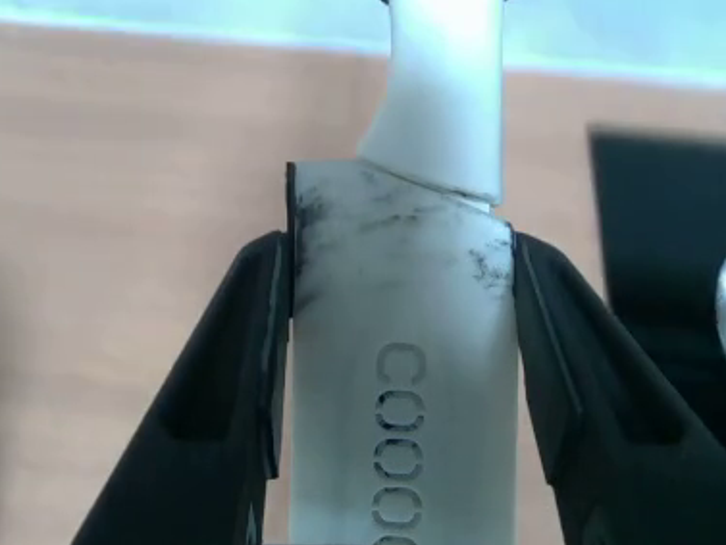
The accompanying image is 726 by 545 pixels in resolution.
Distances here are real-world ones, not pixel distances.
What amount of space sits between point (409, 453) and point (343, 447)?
0.50 inches

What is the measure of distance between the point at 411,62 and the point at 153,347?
32.9cm

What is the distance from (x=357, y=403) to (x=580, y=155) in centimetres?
43.6

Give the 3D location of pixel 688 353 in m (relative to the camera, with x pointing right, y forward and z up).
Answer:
(0.211, 0.410, -0.052)

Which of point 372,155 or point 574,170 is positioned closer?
point 372,155

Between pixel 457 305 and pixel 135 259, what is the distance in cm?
36.8

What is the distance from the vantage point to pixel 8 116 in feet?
1.670

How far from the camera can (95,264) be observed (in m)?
0.440

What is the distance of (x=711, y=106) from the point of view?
519mm

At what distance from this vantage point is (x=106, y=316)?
1.376 ft

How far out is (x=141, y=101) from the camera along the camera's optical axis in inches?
20.32

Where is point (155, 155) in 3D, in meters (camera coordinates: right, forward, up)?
(-0.164, 0.493, 0.093)

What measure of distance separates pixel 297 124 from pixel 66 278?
21.0cm

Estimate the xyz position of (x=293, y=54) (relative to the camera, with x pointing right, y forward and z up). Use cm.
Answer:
(-5.8, 52.6, 18.3)

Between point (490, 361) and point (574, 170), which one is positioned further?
point (574, 170)

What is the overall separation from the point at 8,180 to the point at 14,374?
0.170 m

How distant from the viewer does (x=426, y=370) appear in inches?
4.81

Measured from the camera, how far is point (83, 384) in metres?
0.394

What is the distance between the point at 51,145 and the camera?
0.498 metres

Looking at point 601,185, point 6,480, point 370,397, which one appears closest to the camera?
point 370,397

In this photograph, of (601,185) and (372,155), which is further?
(601,185)

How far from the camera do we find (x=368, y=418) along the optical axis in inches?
4.81

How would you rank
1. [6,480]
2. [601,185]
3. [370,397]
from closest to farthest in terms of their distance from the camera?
[370,397], [6,480], [601,185]
